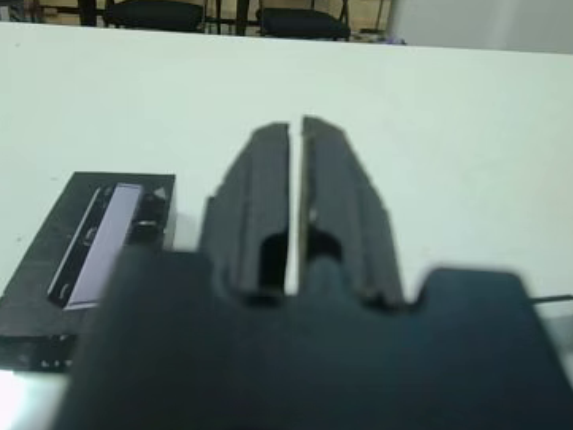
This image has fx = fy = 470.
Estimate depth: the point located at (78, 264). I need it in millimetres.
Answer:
It's about 193 mm away.
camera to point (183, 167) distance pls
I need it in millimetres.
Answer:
Around 327 mm.
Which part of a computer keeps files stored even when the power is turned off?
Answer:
The storage drive, such as a hard disk or SSD, keeps files when the power is off.
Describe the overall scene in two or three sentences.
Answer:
A dark gripper, blurry in the foreground, points out over a white table. A black box-like object with a pale strip on its top sits to the left. Dark chairs can be seen beyond the far edge of the table.
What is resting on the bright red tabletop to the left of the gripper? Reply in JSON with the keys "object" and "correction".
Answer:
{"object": "a dark, box-like item with a pale strip on top", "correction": "The tabletop is white, not bright red."}
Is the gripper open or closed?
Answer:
The gripper is nearly closed, with only a narrow gap between its fingers.
